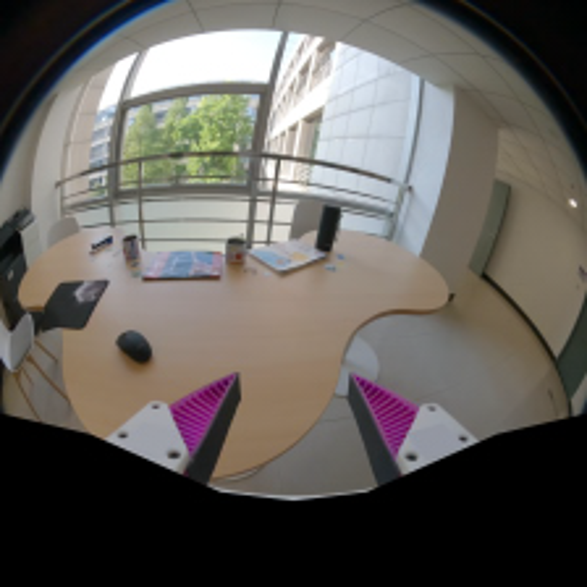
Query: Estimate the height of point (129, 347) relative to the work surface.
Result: 29 millimetres.
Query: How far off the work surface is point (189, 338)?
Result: 0 millimetres.
